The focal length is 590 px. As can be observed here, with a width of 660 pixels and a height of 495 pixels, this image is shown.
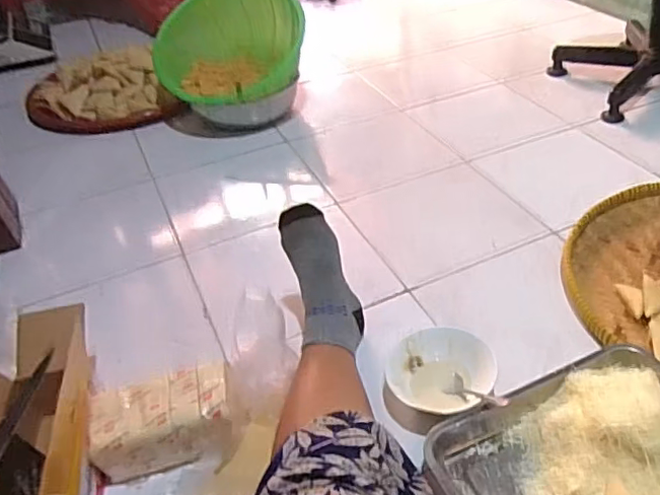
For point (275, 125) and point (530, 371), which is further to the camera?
point (275, 125)

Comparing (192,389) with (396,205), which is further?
(396,205)

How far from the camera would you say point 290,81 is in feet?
4.815

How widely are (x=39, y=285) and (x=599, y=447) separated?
99.9cm

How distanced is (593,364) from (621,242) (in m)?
0.317

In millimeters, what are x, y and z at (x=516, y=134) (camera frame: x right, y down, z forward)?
(443, -266, 1351)

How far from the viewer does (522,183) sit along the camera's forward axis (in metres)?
1.182

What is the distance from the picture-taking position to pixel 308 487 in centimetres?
58.6

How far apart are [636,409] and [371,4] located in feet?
6.410

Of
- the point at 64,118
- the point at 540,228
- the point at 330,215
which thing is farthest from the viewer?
the point at 64,118

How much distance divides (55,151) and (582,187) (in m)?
1.112

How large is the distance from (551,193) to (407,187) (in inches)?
11.50

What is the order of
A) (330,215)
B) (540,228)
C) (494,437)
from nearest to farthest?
(494,437)
(540,228)
(330,215)

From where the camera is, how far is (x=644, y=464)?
604 millimetres

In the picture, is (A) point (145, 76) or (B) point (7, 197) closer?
(B) point (7, 197)

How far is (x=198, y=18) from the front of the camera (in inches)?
59.41

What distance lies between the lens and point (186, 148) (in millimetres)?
1462

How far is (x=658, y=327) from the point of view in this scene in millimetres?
781

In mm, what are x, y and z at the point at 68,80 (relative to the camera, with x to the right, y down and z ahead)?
(-631, -408, 1632)

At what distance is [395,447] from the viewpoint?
69.0cm

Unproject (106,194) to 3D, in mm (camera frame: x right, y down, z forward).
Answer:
(-445, -104, 1321)

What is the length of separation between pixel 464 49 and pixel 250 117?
87.7 centimetres

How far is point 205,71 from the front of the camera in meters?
1.482
